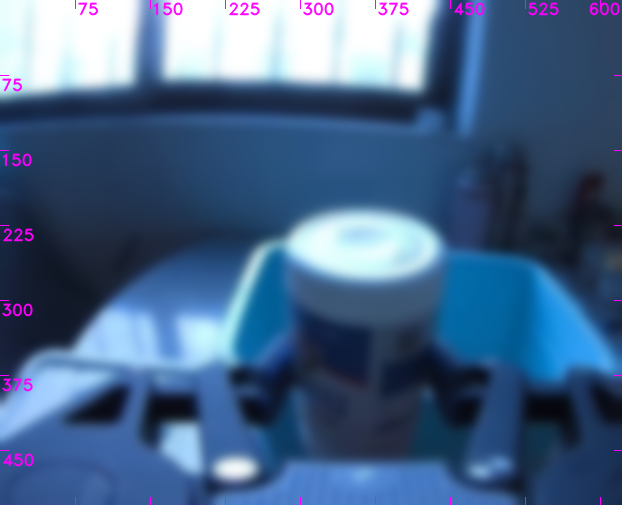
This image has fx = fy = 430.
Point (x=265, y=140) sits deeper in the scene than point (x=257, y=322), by 460 mm.
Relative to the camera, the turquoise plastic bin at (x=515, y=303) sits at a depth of 443 mm.
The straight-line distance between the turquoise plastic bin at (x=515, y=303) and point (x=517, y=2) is 643 mm.
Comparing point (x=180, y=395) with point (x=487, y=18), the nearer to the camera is point (x=180, y=395).
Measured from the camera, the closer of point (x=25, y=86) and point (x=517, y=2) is point (x=517, y=2).
